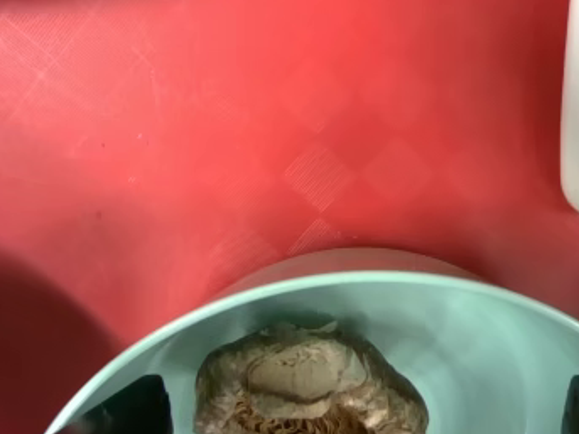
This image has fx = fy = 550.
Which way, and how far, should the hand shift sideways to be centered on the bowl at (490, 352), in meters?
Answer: About 0.029 m to the right.
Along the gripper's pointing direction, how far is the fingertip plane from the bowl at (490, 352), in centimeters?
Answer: 3.2 cm from the fingertips.
